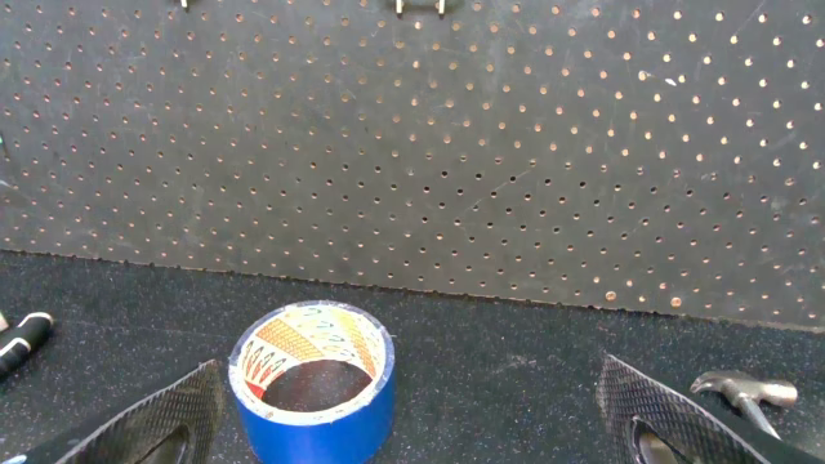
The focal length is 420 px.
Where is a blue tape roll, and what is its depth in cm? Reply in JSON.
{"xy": [337, 436], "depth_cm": 20.7}
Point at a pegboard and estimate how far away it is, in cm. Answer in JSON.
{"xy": [536, 150], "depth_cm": 30.3}
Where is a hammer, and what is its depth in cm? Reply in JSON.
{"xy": [745, 391], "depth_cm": 26.1}
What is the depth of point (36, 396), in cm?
26.5
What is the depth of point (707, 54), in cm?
26.6
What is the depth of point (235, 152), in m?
0.335
